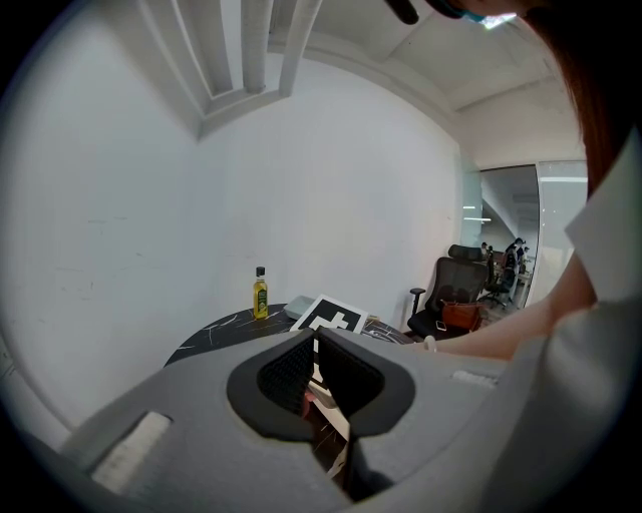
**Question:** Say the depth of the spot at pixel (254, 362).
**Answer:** approximately 60 mm

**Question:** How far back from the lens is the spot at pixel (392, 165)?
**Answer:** approximately 1069 mm

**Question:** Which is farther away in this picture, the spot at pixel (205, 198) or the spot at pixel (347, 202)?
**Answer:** the spot at pixel (347, 202)

